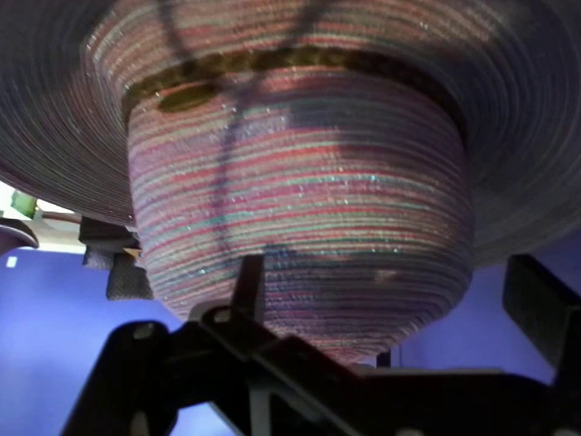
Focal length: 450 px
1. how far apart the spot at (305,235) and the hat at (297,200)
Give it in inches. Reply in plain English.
The 3D distance between the spot at (305,235) and the hat at (297,200) comes to 0.6 inches.
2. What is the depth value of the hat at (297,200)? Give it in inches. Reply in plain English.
The camera is separated from the hat at (297,200) by 6.7 inches.
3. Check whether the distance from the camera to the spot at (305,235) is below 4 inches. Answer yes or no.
No.
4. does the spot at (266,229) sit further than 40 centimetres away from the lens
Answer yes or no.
No.
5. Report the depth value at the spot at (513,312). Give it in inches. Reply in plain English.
In camera coordinates, the spot at (513,312) has a depth of 6.0 inches.
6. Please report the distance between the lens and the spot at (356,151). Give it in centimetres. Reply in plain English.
The z-distance from the camera to the spot at (356,151) is 17.0 centimetres.
